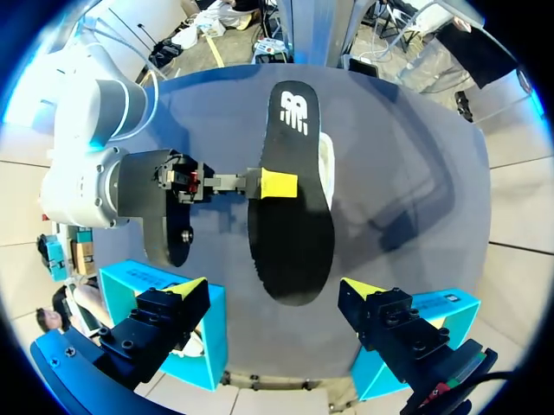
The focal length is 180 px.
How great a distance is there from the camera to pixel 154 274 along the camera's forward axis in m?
0.409

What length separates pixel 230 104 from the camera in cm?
42.4

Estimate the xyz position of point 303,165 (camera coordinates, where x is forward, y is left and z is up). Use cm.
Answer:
(17.6, -2.8, 4.6)

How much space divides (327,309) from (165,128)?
0.685 metres

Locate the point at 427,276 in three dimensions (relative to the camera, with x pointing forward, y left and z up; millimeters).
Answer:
(375, -446, -189)

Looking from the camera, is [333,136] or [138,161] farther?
[333,136]

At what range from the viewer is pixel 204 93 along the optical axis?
43.2 centimetres

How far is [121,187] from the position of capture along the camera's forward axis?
0.420 feet

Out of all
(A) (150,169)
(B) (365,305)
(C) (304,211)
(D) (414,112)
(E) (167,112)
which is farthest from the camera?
(E) (167,112)

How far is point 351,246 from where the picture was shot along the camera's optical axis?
0.399 m

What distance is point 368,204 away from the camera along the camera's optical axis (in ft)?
1.296

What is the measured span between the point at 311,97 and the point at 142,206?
209 mm

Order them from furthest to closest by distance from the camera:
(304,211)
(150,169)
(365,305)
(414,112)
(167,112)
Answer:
(167,112)
(414,112)
(304,211)
(150,169)
(365,305)

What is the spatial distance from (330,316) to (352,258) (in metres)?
0.165

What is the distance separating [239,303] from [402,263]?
440 millimetres

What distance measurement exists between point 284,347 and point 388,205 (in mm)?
471

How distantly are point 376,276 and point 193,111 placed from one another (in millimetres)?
671

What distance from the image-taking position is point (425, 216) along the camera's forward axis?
37.8 cm

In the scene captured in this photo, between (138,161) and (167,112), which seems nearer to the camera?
(138,161)

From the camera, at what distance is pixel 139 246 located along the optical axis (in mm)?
453

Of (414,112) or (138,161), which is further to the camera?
(414,112)

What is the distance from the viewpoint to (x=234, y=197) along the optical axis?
0.423 metres

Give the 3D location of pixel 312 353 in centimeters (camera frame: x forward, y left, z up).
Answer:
(40.6, -10.6, -40.9)
